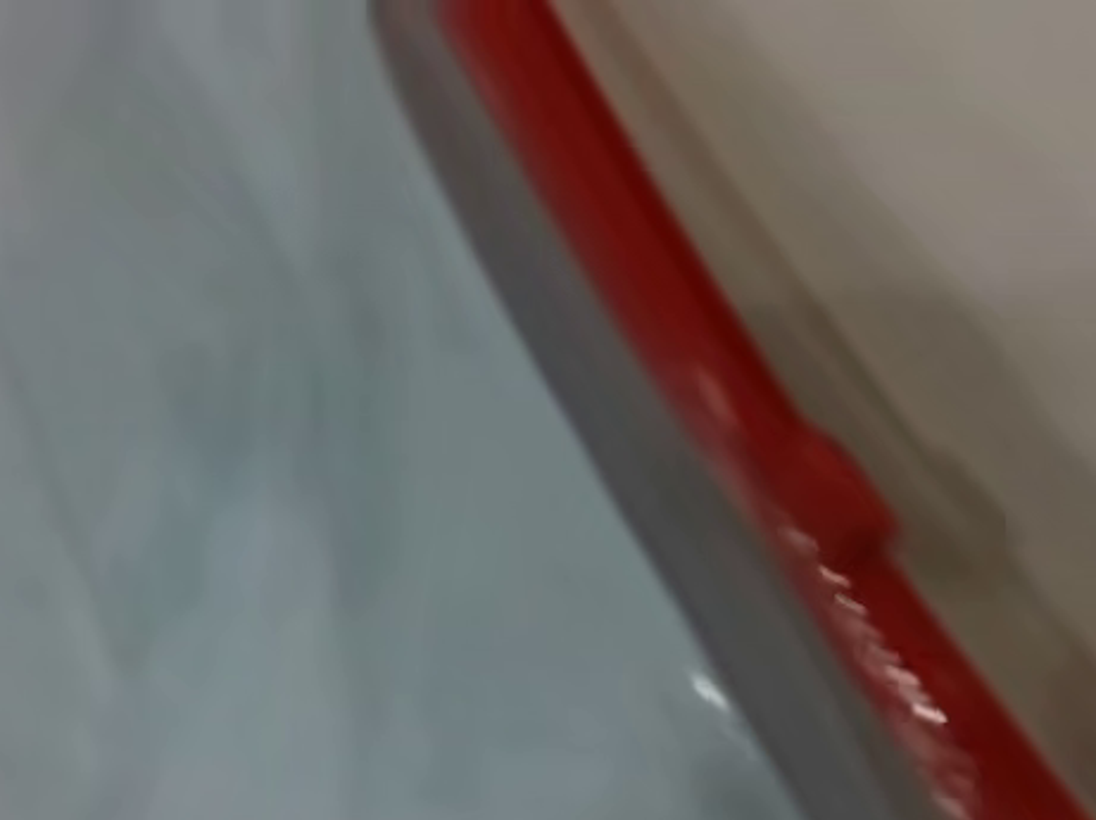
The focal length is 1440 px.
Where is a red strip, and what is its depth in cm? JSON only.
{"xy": [790, 476], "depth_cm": 14.4}
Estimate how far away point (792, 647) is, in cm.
15.5
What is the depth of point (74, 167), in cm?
25.8
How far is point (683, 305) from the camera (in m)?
0.155
